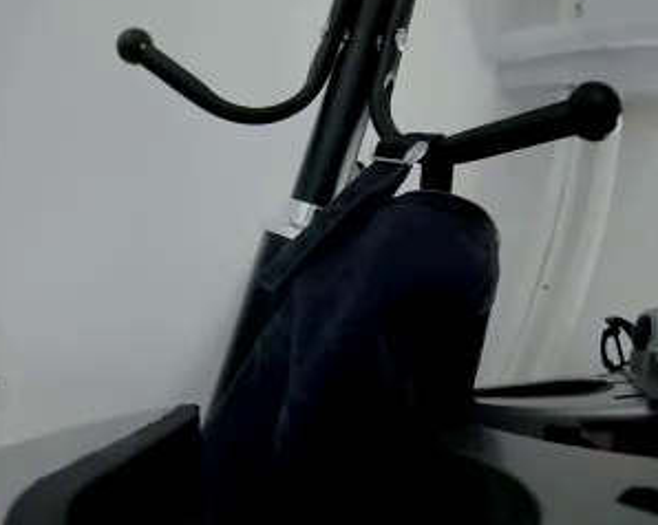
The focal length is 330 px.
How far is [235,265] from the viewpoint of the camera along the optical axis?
2.771 feet

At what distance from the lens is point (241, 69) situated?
2.352 feet

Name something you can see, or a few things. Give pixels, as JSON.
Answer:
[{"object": "cap", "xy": [358, 343]}]

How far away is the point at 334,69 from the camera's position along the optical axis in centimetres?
18.2

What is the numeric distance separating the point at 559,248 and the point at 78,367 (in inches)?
66.46

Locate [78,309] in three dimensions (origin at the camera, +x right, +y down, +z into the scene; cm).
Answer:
(-57.2, 11.8, 63.3)

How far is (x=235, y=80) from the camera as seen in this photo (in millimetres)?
715

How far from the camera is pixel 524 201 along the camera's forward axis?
1.37 metres

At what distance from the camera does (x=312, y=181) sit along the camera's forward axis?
0.19m

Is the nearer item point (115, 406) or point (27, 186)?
point (27, 186)

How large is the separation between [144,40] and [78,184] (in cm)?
61.0

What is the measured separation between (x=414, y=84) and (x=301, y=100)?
3.577 ft

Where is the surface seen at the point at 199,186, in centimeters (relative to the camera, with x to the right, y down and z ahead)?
(-30.4, -18.2, 73.6)

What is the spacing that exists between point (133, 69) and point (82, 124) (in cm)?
16.6

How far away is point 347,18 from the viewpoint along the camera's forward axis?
0.18 metres

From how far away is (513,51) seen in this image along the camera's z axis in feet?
4.08

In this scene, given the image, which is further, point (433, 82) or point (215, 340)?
point (433, 82)

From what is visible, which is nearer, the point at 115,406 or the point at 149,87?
the point at 149,87
